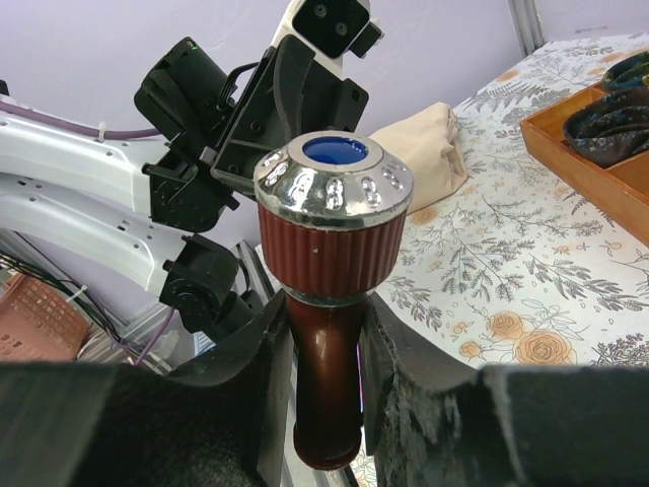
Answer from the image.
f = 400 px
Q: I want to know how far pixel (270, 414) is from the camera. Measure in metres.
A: I'd estimate 0.081 m.
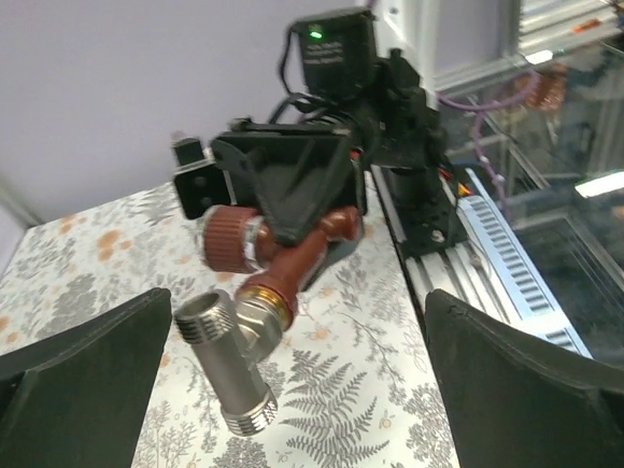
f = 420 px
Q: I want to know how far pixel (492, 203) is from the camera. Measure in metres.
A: I'd estimate 0.539 m.
